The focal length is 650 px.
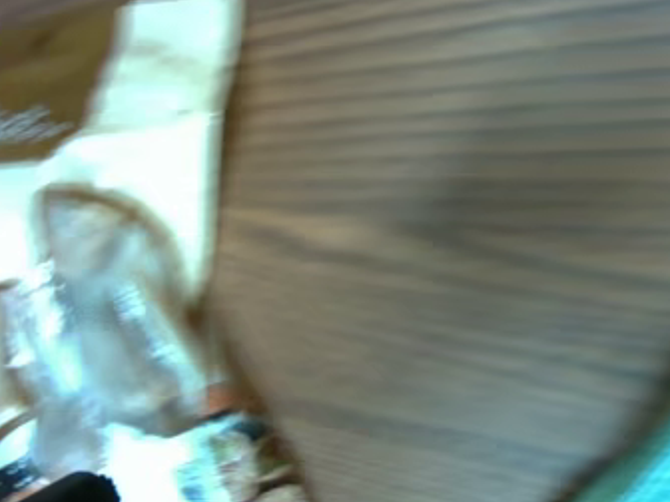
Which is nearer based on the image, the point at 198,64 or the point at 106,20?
the point at 198,64

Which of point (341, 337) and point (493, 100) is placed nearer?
point (493, 100)

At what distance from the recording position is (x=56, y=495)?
0.088m

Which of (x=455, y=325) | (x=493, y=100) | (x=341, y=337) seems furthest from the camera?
(x=341, y=337)

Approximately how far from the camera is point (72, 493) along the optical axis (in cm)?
9.0

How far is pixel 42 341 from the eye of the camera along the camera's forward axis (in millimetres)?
264

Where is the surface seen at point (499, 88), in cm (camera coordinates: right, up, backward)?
(4.9, 4.8, -18.8)

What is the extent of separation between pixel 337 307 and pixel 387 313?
0.019 m

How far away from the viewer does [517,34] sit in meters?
0.182

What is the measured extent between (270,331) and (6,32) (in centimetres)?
14.8

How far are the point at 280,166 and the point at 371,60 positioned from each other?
0.049 metres

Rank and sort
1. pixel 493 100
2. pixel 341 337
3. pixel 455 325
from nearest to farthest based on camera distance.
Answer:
pixel 493 100, pixel 455 325, pixel 341 337

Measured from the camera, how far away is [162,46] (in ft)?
0.732

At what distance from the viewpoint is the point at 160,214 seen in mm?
232

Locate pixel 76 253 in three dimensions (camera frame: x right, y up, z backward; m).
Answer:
(-0.088, -0.001, -0.239)

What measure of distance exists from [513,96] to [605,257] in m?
0.056

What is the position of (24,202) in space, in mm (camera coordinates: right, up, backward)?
(-104, 16, -236)

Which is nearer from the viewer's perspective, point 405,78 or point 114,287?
point 405,78

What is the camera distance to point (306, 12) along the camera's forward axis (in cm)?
21.1

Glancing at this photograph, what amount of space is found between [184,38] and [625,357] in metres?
0.175

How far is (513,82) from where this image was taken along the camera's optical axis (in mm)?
186

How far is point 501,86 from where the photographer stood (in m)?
0.188

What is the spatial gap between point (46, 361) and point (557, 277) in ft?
0.641
